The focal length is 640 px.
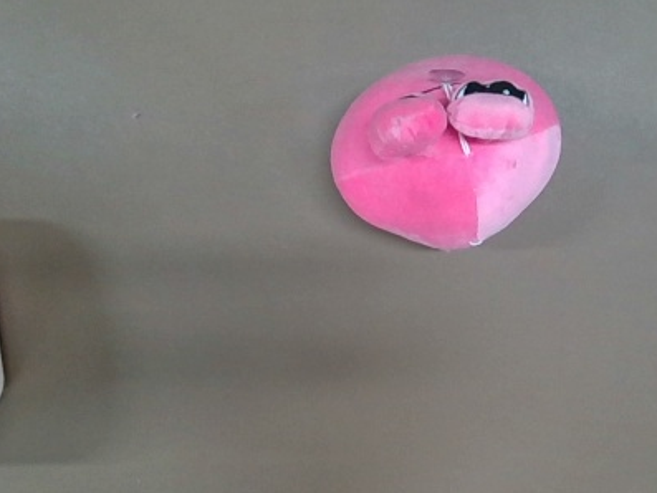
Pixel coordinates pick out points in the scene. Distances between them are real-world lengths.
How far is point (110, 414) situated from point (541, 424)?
44.1 cm

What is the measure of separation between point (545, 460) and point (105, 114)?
0.543 m

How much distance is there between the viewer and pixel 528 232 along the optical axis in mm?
586

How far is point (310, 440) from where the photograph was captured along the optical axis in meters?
0.649

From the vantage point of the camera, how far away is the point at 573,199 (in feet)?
1.886

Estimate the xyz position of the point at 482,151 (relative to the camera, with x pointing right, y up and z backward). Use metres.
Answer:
(0.107, 0.066, -0.438)

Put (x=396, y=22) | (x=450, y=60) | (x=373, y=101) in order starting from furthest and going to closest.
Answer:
(x=396, y=22)
(x=450, y=60)
(x=373, y=101)

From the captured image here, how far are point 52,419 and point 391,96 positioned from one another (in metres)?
0.492

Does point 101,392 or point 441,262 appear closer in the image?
point 441,262

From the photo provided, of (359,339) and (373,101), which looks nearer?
(373,101)

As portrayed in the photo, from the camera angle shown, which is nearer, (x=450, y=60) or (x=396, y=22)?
(x=450, y=60)

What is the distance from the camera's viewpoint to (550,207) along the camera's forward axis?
579 mm

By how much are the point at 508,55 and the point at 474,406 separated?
334 millimetres

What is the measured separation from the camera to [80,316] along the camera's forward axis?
0.670m

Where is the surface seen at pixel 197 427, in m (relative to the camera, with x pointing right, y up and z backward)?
(-0.133, -0.186, -0.667)

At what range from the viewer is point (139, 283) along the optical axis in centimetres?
65.5

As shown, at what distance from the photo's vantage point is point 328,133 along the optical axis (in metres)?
0.604

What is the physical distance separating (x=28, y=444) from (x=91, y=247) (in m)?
0.227

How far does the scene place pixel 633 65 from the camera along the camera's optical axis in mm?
551

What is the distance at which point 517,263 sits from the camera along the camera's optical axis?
0.592 m

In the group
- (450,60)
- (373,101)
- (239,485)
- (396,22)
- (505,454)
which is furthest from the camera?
(239,485)

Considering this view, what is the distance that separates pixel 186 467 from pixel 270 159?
33.0 cm

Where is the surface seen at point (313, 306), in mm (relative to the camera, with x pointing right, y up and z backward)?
(-13, -59, -629)
